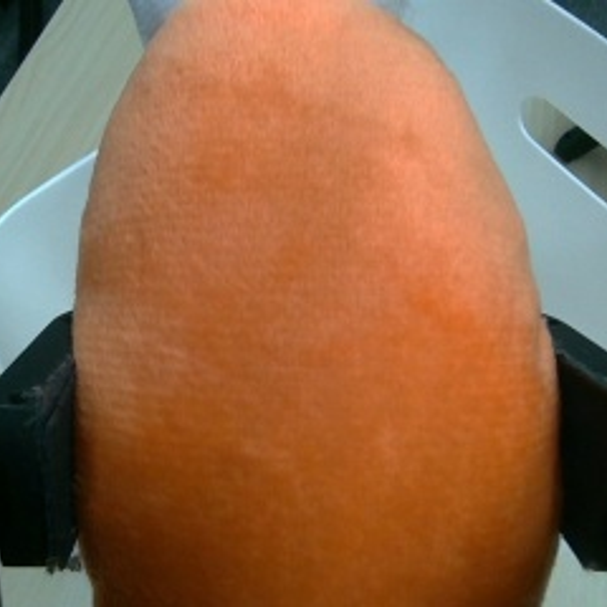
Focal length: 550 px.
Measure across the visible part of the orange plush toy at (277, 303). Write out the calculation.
Physical span: about 6.2 cm
Edge pixels: (77, 303), (537, 303)
Span in pixels = 537 - 77 = 460 px
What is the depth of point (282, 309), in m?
0.065
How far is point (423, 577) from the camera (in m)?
0.065
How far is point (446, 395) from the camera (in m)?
0.066
